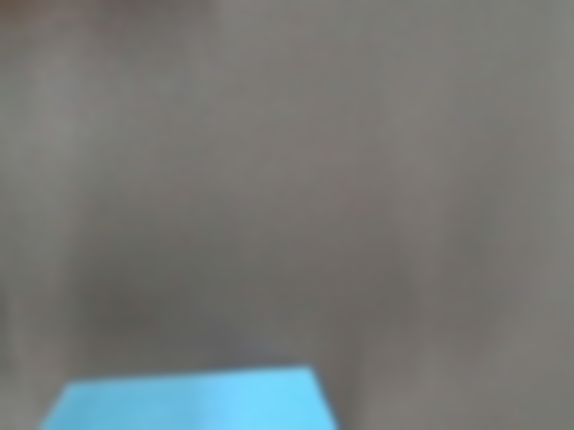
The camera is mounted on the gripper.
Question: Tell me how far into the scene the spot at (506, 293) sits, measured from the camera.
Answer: 178mm

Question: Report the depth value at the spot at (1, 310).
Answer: 162mm

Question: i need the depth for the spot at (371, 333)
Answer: 175mm

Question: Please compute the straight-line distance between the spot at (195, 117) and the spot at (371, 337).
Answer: 69mm

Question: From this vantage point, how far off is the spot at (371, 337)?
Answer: 175mm

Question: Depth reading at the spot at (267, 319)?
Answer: 171mm

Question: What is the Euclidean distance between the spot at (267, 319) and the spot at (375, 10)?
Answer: 77mm

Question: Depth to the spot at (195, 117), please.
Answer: 164mm

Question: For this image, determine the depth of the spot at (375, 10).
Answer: 167mm

